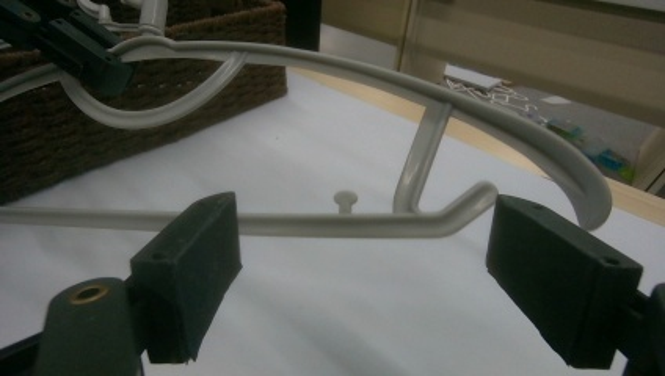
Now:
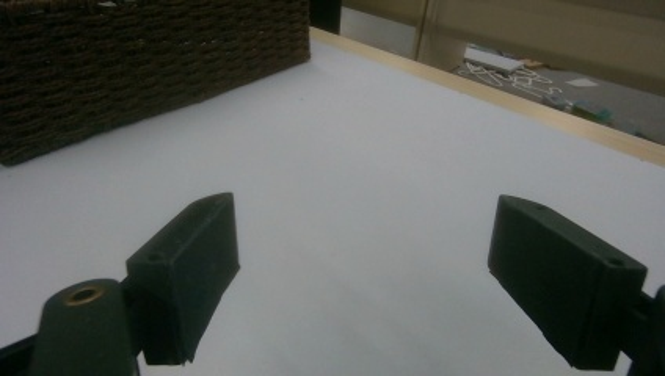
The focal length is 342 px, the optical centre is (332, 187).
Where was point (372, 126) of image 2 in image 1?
[344, 166]
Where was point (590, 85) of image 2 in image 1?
[563, 102]
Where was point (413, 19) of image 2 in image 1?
[393, 39]
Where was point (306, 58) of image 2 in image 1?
[283, 93]
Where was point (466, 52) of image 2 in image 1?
[446, 69]
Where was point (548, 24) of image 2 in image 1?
[521, 47]
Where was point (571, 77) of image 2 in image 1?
[546, 95]
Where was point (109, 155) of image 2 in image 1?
[81, 201]
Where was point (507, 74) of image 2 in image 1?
[485, 91]
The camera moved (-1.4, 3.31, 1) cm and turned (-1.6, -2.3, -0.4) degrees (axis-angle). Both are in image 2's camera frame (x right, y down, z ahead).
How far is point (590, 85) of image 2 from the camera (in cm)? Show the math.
In image 1: (563, 102)
Lens distortion: small
With the camera's turn undone = (563, 102) rotated by (1.6, 2.3, 0.4) degrees = (586, 91)
Shift in y = 91 − 85 = 6 px, too small to triangulate
Depth ≈ 188.0 cm
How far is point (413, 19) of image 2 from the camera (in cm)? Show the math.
In image 1: (393, 39)
Lens distortion: small
With the camera's turn undone = (393, 39) rotated by (1.6, 2.3, 0.4) degrees = (409, 27)
Shift in y = 27 − 19 = 8 px, too small to triangulate
Depth ≈ 163.1 cm
